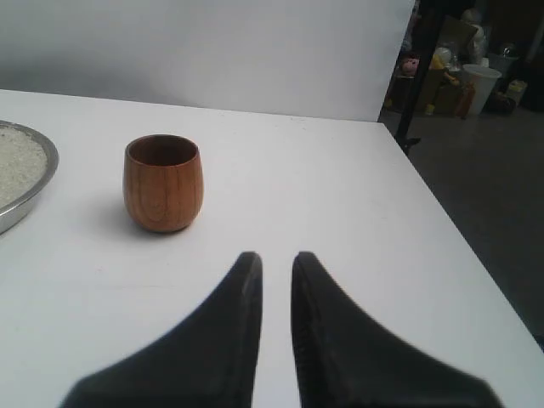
Q: Am I right that the surface at (x=172, y=37) is closer to the camera than the surface at (x=444, y=63), or not?
A: Yes.
Q: Am I right that the surface at (x=19, y=179) is closer to the camera than the surface at (x=24, y=283), or not?
A: No.
Q: Am I right that the surface at (x=532, y=54) is closer to the camera than the surface at (x=160, y=263), or not?
A: No.
Q: Judging from the image, how far is the surface at (x=444, y=63) from the surface at (x=24, y=283)?
A: 361.1 centimetres.
Q: Give me the direct distance from the surface at (x=19, y=179) to the surface at (x=532, y=54).
A: 457.5 centimetres.
Q: Length of the straight line joining the surface at (x=172, y=37) and the surface at (x=526, y=105)?
A: 412.7 centimetres.
Q: Is the surface at (x=526, y=105) more than 800 centimetres from where the picture was taken?
A: No.
